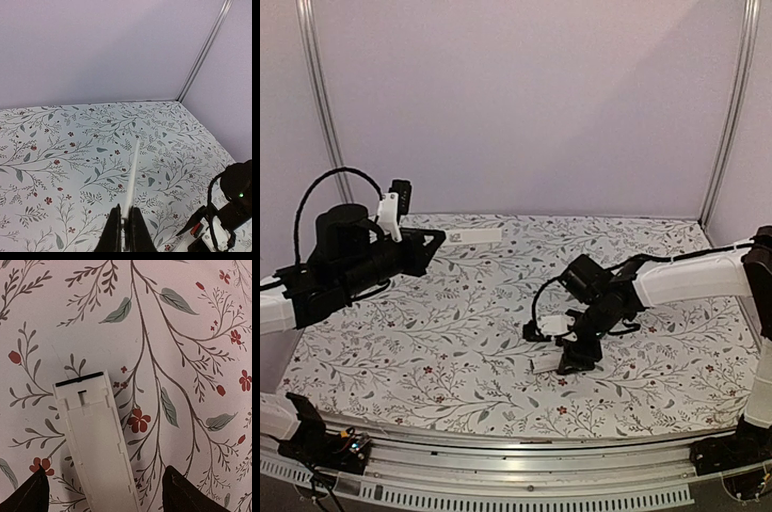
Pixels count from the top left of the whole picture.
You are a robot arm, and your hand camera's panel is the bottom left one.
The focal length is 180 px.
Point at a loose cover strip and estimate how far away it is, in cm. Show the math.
Pixel: (91, 433)
Edges: (70, 453), (124, 441)
Size in the image = √((124 - 70)² + (453 - 441)²) = 55 px
Real size ≈ 2.8 cm
Distance = focal length · real size / size in the image = 180 · 2.8 / 55 = 9.2 cm
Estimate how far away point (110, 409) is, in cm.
8.7
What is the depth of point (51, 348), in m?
0.11
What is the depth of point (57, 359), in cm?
11.0
